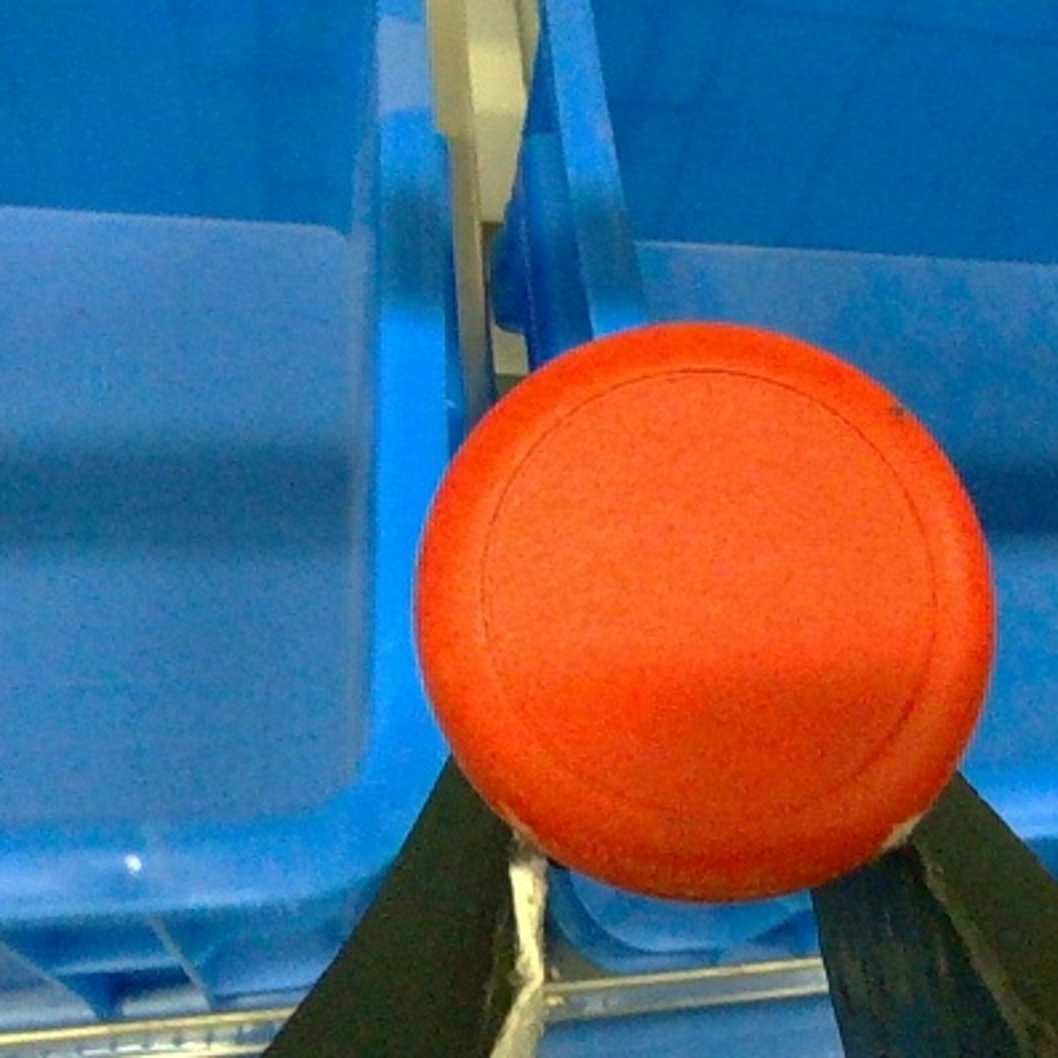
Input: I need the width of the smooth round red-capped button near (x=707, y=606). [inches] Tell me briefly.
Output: Measured across, the smooth round red-capped button near (x=707, y=606) comes to 1.4 inches.
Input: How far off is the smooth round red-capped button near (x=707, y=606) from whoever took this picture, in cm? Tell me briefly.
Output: The z-distance from the camera to the smooth round red-capped button near (x=707, y=606) is 6.6 centimeters.
